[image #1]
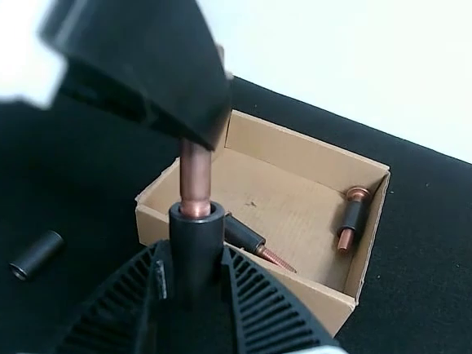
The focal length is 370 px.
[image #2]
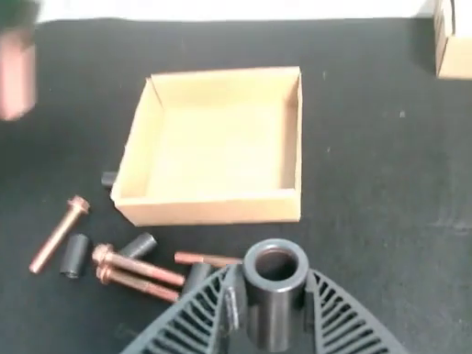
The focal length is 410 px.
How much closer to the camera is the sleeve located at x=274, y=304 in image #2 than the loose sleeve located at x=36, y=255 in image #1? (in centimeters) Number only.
12.7

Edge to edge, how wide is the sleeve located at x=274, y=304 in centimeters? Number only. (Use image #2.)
1.7

